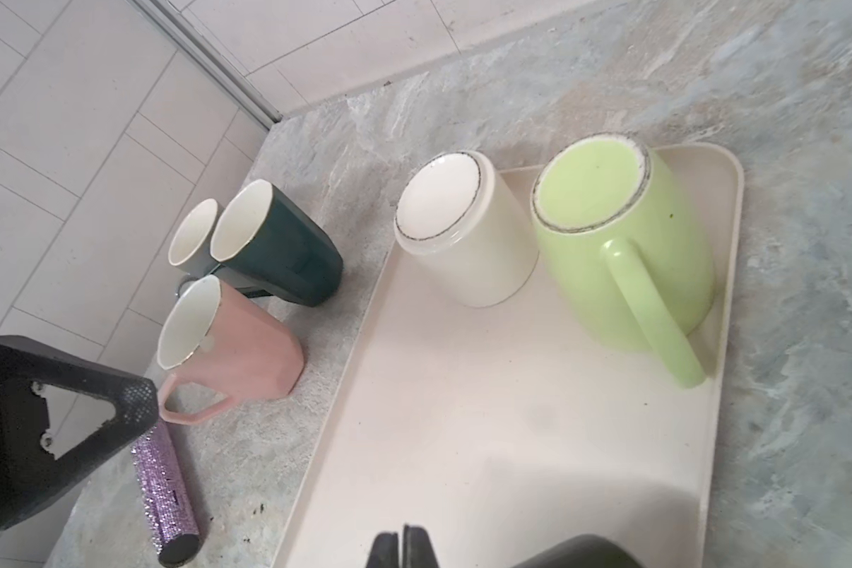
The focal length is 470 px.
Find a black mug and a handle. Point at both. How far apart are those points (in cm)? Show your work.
Black mug: pixel (270, 246), depth ~ 42.4 cm
Handle: pixel (661, 331), depth ~ 22.1 cm
Difference across the image ~ 24.2 cm
Depth difference = 42.4 - 22.1 = 20.3 cm
Total distance = sqrt(difference across the image**2 + depth difference**2) = sqrt(24.2**2 + 20.3**2) = 31.6 cm
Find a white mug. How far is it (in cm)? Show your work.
Location: (463, 228)
Edge pixels: (420, 169), (512, 294)
Apparent size = sqrt((512 - 420)**2 + (294 - 169)**2) = 155 px
Physical size ~ 11.0 cm
Distance from the camera = focal length * physical size / apparent size = 470 * 11.0 / 155 = 33.4 cm
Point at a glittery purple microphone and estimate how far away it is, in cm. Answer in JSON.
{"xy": [176, 537], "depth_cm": 42.0}
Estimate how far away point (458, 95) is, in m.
0.525
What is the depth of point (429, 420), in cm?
35.2
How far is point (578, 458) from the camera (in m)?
0.277
